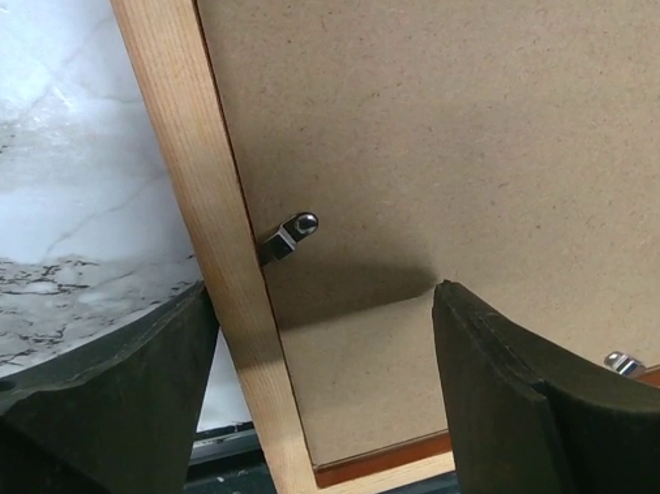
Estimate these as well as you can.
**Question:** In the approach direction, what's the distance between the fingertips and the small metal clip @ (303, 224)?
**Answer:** approx. 1.1 centimeters

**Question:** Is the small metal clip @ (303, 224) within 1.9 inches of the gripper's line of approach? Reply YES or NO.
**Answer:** YES

